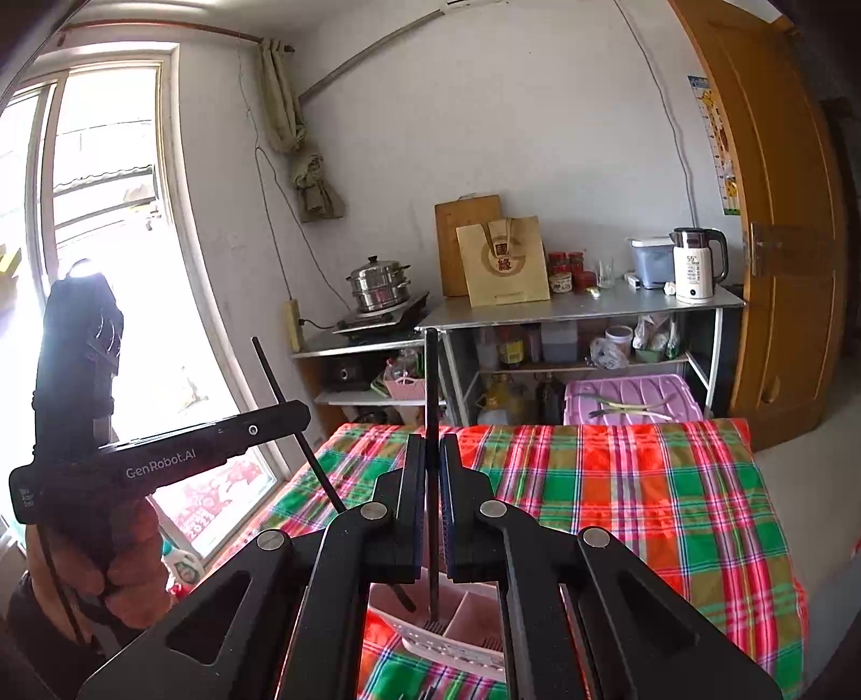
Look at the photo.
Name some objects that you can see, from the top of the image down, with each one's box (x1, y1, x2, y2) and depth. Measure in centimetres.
wooden cutting board: [435, 195, 503, 297]; 139.1 cm
brown paper bag: [457, 217, 550, 307]; 116.2 cm
white electric kettle: [669, 227, 729, 304]; 76.6 cm
gray plastic container: [629, 236, 675, 289]; 98.2 cm
glass jar: [568, 252, 584, 273]; 126.7 cm
clear drinking glass: [596, 258, 616, 288]; 119.1 cm
gray plastic container: [540, 320, 578, 365]; 133.8 cm
glass jar: [497, 326, 525, 369]; 141.9 cm
purple plastic storage box: [564, 374, 703, 426]; 102.8 cm
pink plastic basket: [384, 377, 426, 401]; 131.2 cm

